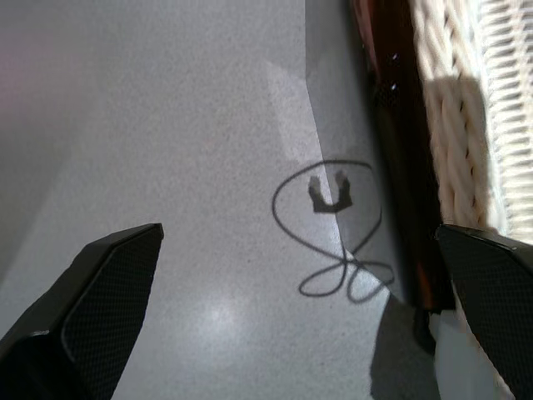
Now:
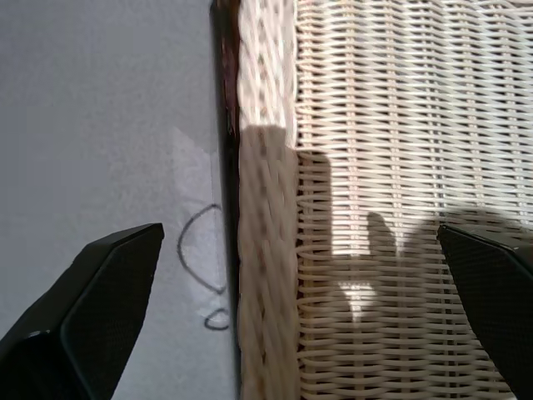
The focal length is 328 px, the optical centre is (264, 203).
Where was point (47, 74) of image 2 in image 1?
[148, 41]
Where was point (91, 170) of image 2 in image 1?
[199, 119]
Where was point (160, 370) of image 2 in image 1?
[288, 292]
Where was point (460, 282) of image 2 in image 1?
on the gripper
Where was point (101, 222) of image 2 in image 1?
[215, 165]
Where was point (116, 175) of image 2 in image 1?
[221, 119]
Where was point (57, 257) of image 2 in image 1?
[185, 202]
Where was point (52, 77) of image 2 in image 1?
[152, 43]
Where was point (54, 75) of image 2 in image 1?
[154, 41]
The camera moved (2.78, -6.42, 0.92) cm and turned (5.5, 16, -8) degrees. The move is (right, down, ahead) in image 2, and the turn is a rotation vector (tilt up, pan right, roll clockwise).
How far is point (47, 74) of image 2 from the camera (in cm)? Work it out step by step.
Same point in image 1: (148, 41)
Lens distortion: small
Without the rotation = (148, 41) rotated by (-5.5, -16, 8) degrees = (65, 37)
Shift in y = 37 - 74 = -37 px
Pixels from centre = 37 - 203 = -166 px
Depth = (focal length · move down - pixels from centre · move ahead) / shift = (328 · (-6.42) - (-166) · 0.92) / (-37) = (-2105.76 - (-152.72)) / (-37) = -1953.04 / (-37) = 52.8 cm
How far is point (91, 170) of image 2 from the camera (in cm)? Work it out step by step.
Same point in image 1: (199, 119)
Lens distortion: small
Without the rotation = (199, 119) rotated by (-5.5, -16, 8) degrees = (110, 130)
Shift in y = 130 - 170 = -40 px
Pixels from centre = 130 - 203 = -73 px
Depth = (focal length · move down - pixels from centre · move ahead) / shift = (328 · (-6.42) - (-73) · 0.92) / (-40) = (-2105.76 - (-67.16)) / (-40) = -2038.6 / (-40) = 51.0 cm
